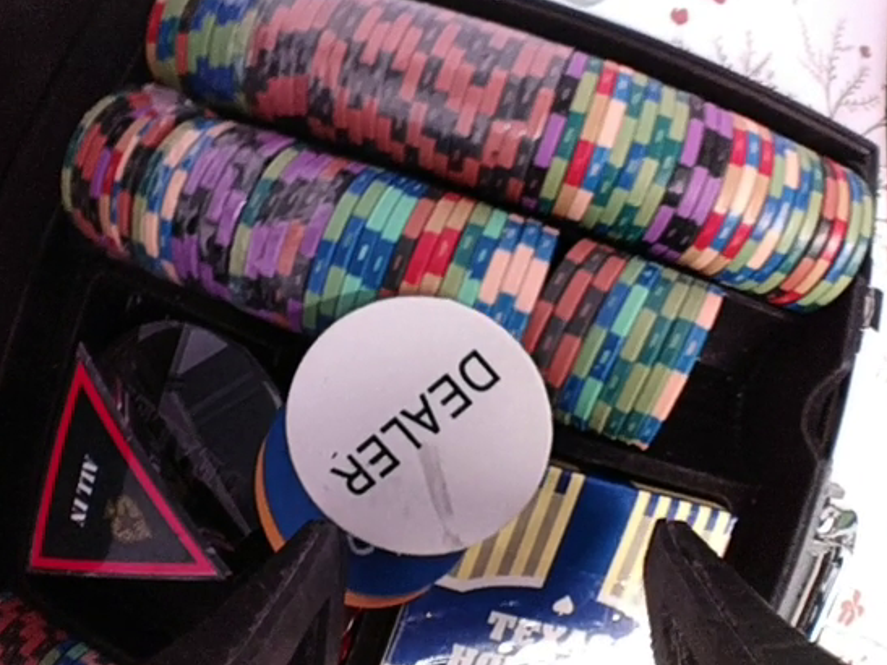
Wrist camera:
**Left or right of the claw is the triangular marker near 107,521?**
left

**What's the camera's distance to the triangular marker near 107,521 (inches)? Digits only.**
4.0

**What's the gripper-frame vertical offset between the gripper's line and the triangular marker near 107,521 (inches)? Digits only. Count up as positive.**
-0.4

